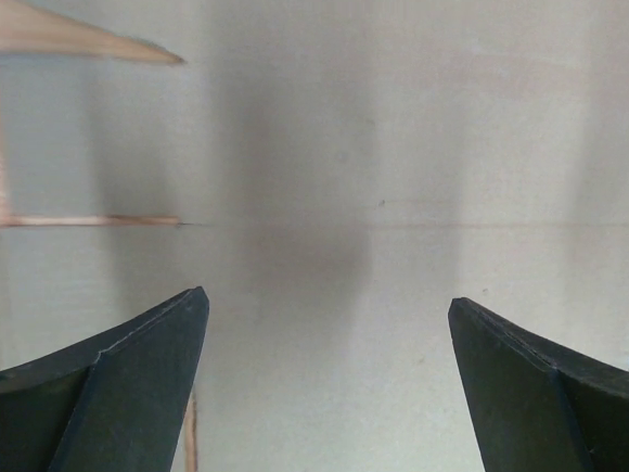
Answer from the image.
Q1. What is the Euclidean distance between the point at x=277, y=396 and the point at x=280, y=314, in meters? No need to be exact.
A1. About 0.04 meters.

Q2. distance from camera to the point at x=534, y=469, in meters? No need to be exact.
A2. About 0.08 meters.

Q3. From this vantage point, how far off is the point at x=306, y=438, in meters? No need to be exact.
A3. About 0.20 meters.

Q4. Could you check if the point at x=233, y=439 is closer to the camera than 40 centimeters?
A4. Yes.

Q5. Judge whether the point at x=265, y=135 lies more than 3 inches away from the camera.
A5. Yes.

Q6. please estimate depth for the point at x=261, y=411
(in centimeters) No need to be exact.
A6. About 19 centimeters.

